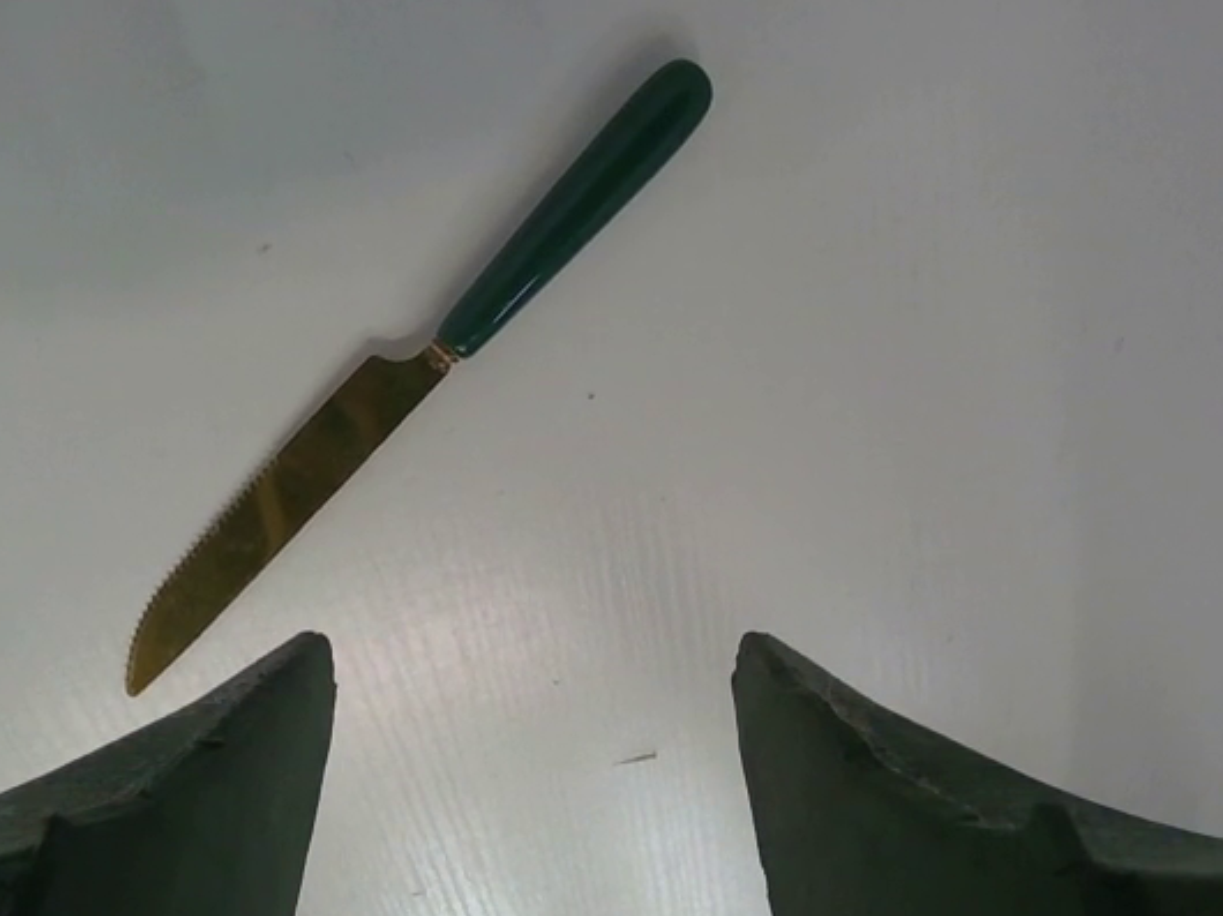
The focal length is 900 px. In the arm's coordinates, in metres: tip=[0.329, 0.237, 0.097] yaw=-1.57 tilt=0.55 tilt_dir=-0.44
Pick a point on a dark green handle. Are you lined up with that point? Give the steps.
Dark green handle: at (661, 114)
Spot straight below the gripper: (445, 486)
Offset right in the picture ≈ 0.049 m
Offset up in the picture ≈ 0.084 m
Picture right, in the arm's axes = (cos(yaw), sin(yaw)) = (cos(-1.57), sin(-1.57)) = (0.001, -1.000)
Picture up, in the arm's axes = (-sin(yaw), cos(yaw)) = (1.000, 0.001)
Move = offset right * picture right + offset up * picture up = 0.049 * (0.001, -1.000) + 0.084 * (1.000, 0.001) = (0.084, -0.049) m
New position = tip + move = (0.329, 0.237) + (0.084, -0.049) = (0.413, 0.188) m
Distance to move = sqrt(0.084^2 + (-0.049)^2) = 0.097 m
Lined up (within 0.02 m)? 0.097 >= 0.02, so no
